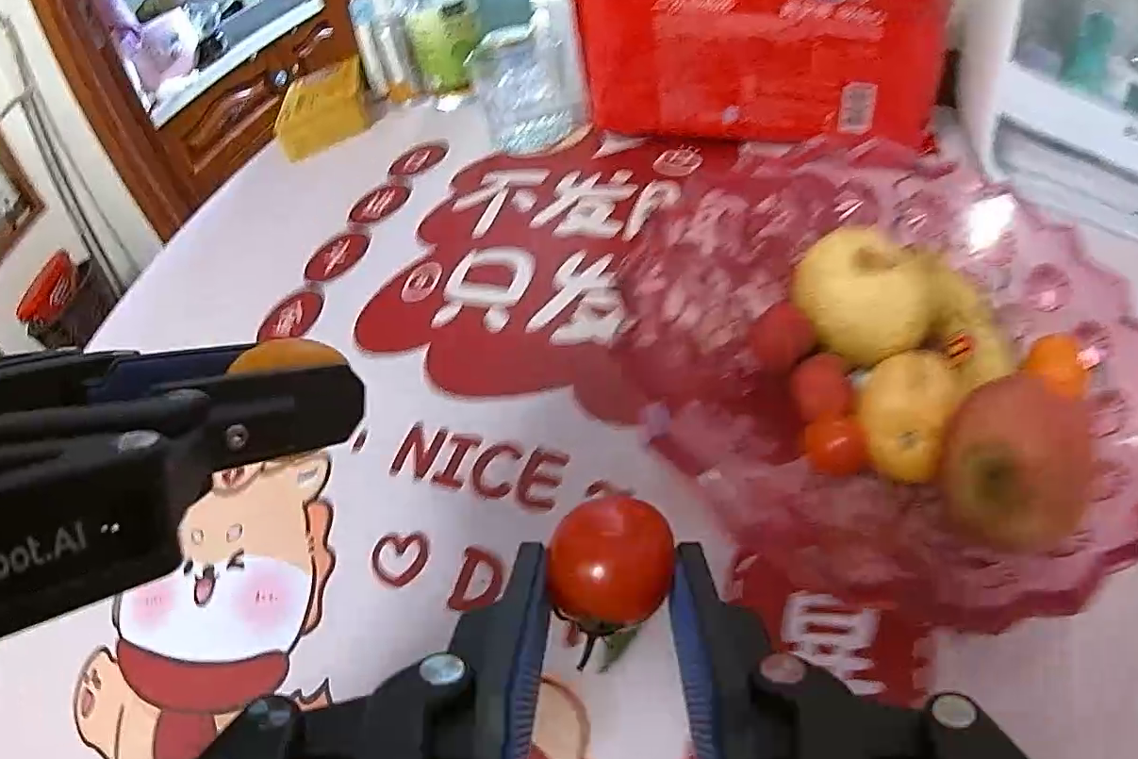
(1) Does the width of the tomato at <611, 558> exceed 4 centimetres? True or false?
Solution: false
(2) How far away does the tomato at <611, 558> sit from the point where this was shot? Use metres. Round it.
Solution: 0.11
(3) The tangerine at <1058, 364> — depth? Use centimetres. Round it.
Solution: 20
